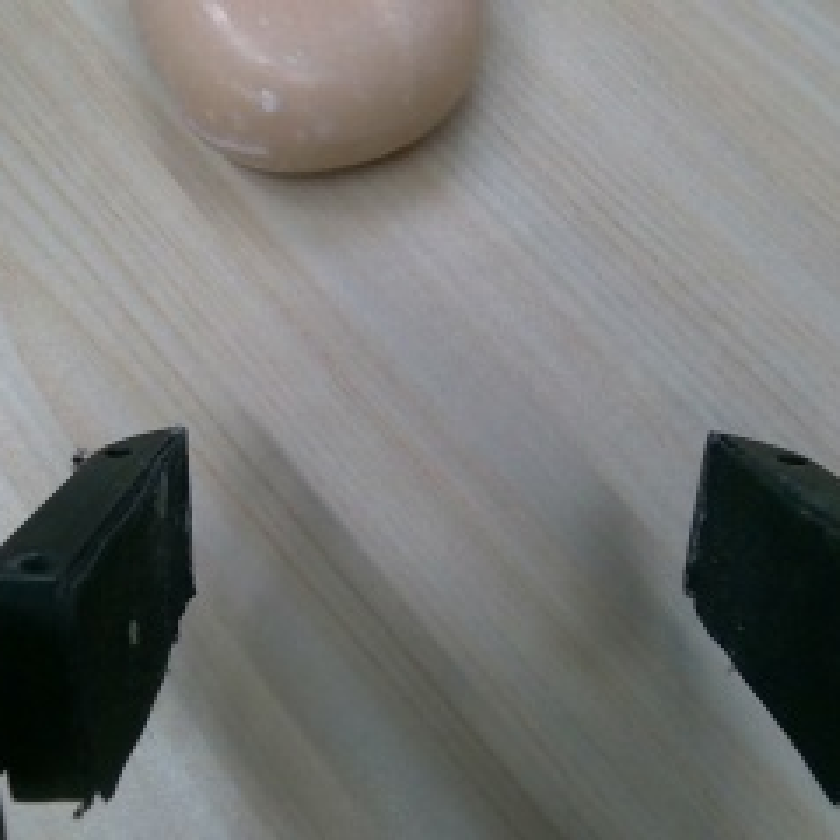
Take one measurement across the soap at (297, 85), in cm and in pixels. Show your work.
Real size ≈ 4.8 cm
Edge pixels: (166, 85), (467, 85)
Apparent size = 467 - 166 = 301 px
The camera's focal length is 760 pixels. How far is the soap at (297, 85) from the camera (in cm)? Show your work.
Distance = focal length * real size / apparent size = 760 * 4.8 / 301 = 12.1 cm
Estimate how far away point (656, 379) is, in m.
0.12
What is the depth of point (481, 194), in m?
0.13
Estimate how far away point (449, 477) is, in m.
0.12
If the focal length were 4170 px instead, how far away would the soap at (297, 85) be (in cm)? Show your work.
Distance = focal length * real size / apparent size = 4170 * 4.8 / 301 = 66.5 cm
